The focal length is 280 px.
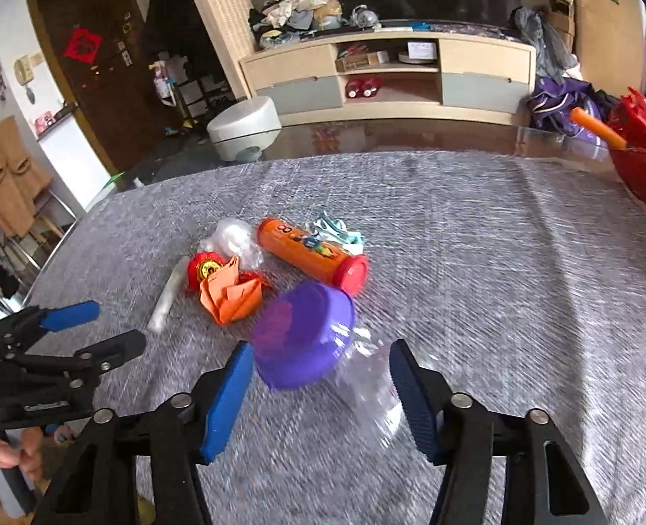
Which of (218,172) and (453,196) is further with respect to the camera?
(218,172)

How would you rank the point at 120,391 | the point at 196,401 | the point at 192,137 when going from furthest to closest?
the point at 192,137
the point at 120,391
the point at 196,401

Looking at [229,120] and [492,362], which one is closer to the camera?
[492,362]

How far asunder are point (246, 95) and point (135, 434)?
5.308 ft

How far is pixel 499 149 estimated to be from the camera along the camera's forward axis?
289 millimetres

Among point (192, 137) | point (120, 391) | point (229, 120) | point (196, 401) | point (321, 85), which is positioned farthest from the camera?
point (192, 137)

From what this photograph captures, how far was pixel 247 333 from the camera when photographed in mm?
199

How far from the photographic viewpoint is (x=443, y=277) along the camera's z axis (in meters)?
0.195

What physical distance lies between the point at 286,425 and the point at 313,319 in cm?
7.0

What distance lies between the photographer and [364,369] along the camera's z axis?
164 millimetres

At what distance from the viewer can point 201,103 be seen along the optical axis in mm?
1748

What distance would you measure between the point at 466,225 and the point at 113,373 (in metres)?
0.349

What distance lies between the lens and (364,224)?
0.811ft

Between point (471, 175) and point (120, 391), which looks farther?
point (471, 175)

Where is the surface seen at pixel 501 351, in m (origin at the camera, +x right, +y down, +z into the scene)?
(0.115, 0.056, 0.148)

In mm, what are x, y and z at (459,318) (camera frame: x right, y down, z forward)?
(92, 37, 171)

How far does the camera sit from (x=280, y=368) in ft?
0.473

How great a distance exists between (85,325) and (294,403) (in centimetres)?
28.7

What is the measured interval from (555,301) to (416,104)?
4.422ft

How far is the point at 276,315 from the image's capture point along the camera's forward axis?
16.8 cm

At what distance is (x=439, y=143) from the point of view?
0.318 m

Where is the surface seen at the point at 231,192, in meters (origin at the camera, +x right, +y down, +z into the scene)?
(-0.114, -0.089, 0.335)

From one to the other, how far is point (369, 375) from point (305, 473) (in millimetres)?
73
